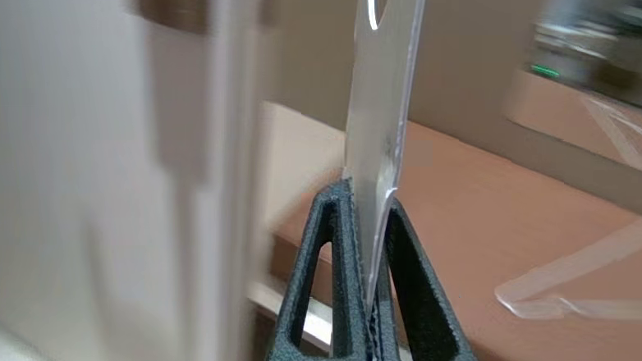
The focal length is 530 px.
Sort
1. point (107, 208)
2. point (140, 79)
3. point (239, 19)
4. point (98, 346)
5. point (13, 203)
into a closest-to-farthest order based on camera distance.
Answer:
1. point (239, 19)
2. point (140, 79)
3. point (107, 208)
4. point (13, 203)
5. point (98, 346)

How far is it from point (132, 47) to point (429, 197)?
1.642 feet

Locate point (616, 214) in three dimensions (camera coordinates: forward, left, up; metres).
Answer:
(0.862, -0.476, -0.056)

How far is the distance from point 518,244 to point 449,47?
0.38 metres

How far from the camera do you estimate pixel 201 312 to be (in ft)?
2.26

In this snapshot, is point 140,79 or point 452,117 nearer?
point 140,79

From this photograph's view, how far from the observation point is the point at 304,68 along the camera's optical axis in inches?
44.10

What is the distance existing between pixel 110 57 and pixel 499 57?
659mm

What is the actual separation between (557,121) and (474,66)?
0.18 m

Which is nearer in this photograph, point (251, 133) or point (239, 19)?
point (239, 19)

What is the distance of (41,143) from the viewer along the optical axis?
665 mm

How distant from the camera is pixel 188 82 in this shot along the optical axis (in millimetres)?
498

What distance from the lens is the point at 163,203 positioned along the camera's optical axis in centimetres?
61.0

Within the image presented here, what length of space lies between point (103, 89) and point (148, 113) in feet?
0.20

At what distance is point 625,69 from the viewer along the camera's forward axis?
92.1 centimetres

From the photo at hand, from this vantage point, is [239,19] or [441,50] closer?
[239,19]

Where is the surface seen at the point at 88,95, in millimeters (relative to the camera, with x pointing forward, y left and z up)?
(576, 254, 92)

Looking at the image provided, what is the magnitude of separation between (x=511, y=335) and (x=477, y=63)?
1.638 feet

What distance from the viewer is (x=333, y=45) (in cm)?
107.8

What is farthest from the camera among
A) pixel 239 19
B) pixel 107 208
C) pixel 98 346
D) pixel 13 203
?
pixel 98 346

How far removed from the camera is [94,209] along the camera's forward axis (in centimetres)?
68.5

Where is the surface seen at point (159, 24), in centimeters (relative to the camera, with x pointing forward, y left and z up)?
(48.0, 14.4, 13.9)

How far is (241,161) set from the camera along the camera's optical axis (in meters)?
0.54
